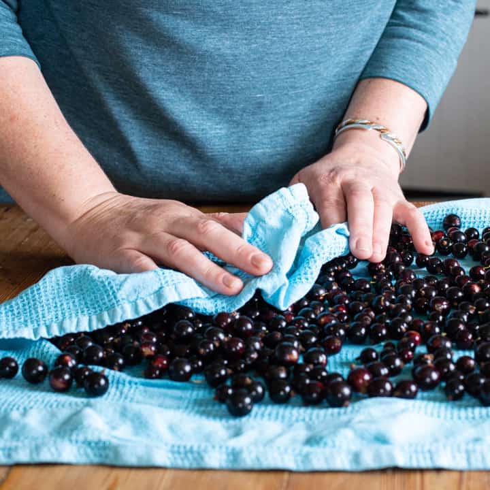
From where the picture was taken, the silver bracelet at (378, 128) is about 94 cm away.
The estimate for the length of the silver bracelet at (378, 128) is 6 cm.
